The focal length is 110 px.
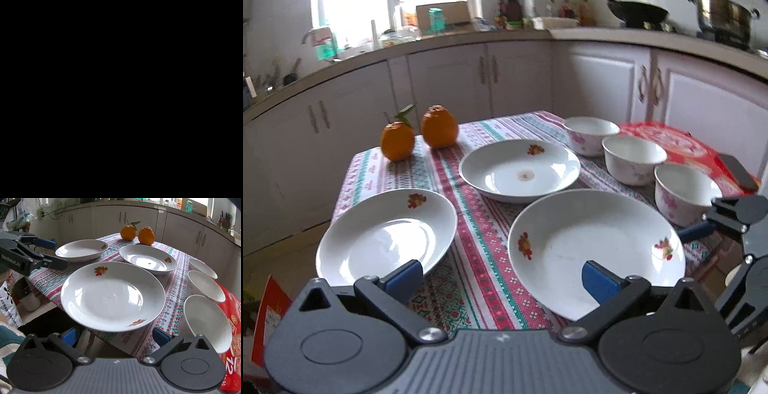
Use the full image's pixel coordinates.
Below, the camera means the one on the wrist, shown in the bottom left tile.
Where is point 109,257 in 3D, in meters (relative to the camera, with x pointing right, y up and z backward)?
(-0.022, 0.143, -0.346)

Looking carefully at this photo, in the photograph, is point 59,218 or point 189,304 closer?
point 189,304

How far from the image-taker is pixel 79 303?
188 mm

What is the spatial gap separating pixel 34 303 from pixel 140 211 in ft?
4.346

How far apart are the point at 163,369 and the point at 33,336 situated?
0.099 m

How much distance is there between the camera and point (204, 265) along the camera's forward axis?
0.283 m

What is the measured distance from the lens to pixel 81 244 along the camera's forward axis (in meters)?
0.383

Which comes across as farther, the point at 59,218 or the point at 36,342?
the point at 59,218

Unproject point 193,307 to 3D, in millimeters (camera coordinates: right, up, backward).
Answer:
(132, -10, -161)

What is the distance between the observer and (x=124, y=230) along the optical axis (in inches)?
18.46

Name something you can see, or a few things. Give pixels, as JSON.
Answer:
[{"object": "red box", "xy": [232, 318]}]

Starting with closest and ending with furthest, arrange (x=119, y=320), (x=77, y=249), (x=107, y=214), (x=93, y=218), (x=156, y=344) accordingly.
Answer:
(x=156, y=344)
(x=119, y=320)
(x=77, y=249)
(x=107, y=214)
(x=93, y=218)

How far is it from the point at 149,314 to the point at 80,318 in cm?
10.3

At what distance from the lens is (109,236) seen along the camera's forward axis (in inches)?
21.63

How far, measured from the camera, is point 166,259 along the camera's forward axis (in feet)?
1.090

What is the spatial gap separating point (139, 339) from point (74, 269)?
0.815 feet

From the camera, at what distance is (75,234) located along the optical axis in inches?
54.67

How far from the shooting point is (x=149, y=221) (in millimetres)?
875
